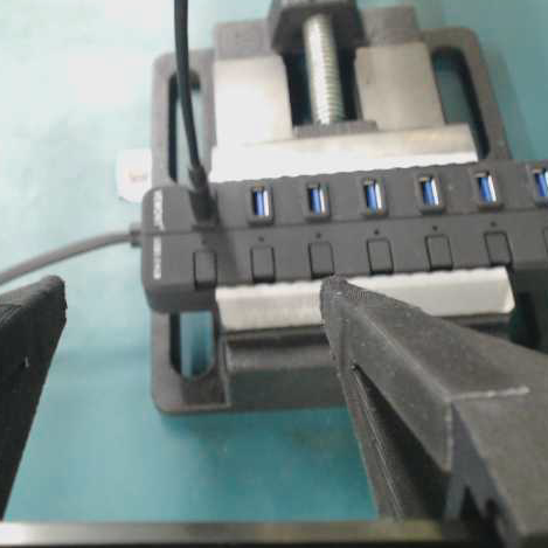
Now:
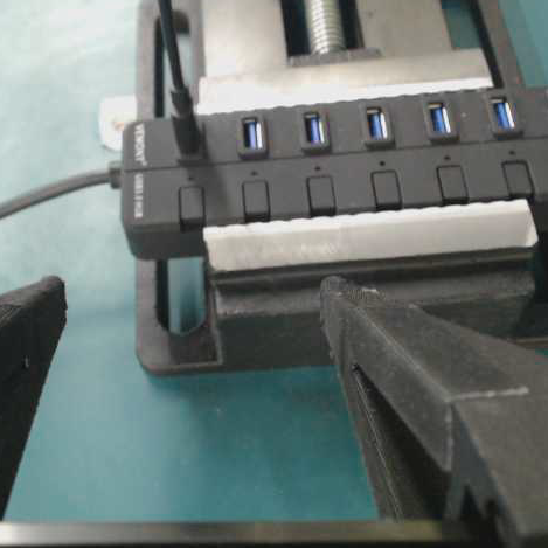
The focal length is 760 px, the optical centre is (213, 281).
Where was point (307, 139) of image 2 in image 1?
[309, 208]
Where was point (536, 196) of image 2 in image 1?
[514, 265]
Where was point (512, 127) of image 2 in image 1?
[494, 201]
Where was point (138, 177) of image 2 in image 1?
[157, 240]
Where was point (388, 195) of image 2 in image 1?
[381, 261]
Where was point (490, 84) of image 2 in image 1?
[475, 159]
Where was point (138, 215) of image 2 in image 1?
[157, 276]
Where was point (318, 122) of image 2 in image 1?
[319, 191]
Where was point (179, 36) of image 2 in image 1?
[191, 93]
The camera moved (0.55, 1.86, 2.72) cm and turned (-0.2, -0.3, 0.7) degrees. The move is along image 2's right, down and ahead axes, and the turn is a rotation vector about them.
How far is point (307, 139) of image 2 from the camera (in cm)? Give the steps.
In image 1: (309, 208)
Lens distortion: small
With the camera's turn undone = (309, 208) rotated by (0.2, 0.3, -0.7) degrees = (312, 204)
Shift in y = 204 - 139 = 65 px
Pixels from centre = 204 - 281 = -77 px
Depth = (focal length * move down - pixels from centre * move ahead) / shift = (760 * 1.86 - (-77) * 2.72) / 65 = (1413.6 - (-209.44)) / 65 = 1623.04 / 65 = 25.0 cm
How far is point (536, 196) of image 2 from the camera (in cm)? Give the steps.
In image 1: (514, 265)
Lens distortion: small
With the camera's turn undone = (514, 265) rotated by (0.2, 0.3, -0.7) degrees = (518, 259)
Shift in y = 259 - 196 = 63 px
Pixels from centre = 259 - 281 = -22 px
Depth = (focal length * move down - pixels from centre * move ahead) / shift = (760 * 1.86 - (-22) * 2.72) / 63 = (1413.6 - (-59.84)) / 63 = 1473.44 / 63 = 23.4 cm
